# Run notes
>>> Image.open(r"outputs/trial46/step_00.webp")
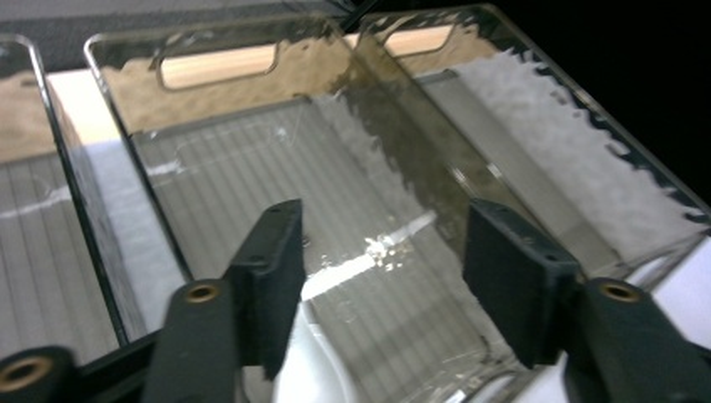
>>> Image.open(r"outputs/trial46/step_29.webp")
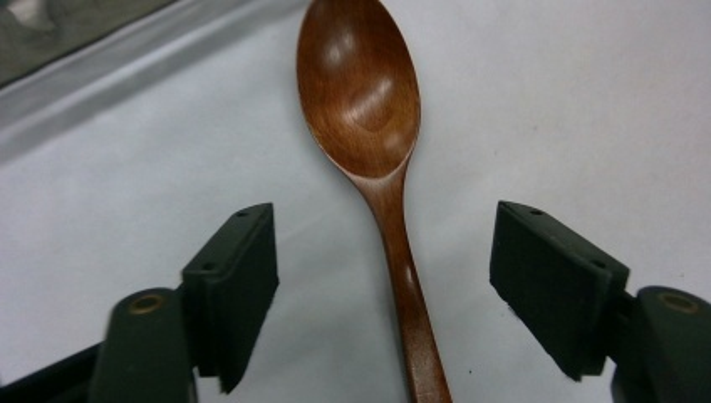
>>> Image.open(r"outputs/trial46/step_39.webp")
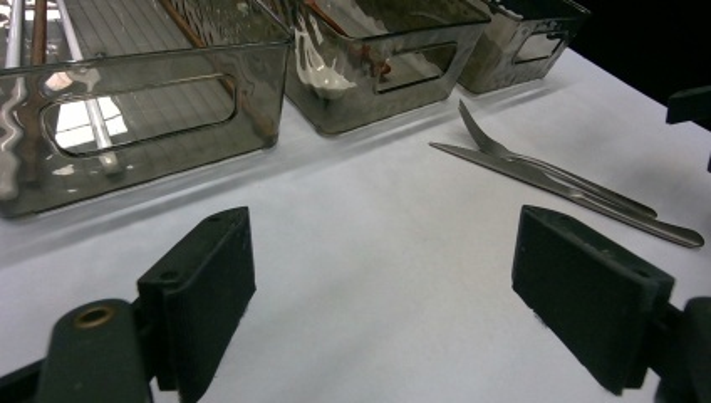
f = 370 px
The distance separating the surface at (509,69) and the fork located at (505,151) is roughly 10.1 cm.
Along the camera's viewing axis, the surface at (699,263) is 28.1 cm out.
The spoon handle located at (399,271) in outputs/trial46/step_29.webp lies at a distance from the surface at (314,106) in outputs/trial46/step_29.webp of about 6.4 cm.
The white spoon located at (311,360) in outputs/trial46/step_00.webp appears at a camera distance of 19.6 cm.
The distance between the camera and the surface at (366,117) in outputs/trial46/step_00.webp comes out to 27.3 cm.
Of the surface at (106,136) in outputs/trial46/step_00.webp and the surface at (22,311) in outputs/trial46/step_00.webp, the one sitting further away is the surface at (106,136) in outputs/trial46/step_00.webp.
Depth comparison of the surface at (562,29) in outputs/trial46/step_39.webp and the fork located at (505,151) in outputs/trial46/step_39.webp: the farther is the surface at (562,29) in outputs/trial46/step_39.webp.
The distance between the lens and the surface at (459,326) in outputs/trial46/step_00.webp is 24.5 cm.
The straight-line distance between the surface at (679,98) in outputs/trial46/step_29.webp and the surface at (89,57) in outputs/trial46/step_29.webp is 23.0 cm.
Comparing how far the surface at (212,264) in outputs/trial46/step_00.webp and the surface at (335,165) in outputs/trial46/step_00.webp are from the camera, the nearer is the surface at (212,264) in outputs/trial46/step_00.webp.
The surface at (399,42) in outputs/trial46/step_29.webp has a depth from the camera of 12.4 cm.
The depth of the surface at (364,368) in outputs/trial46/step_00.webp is 21.5 cm.
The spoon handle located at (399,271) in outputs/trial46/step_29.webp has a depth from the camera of 12.7 cm.
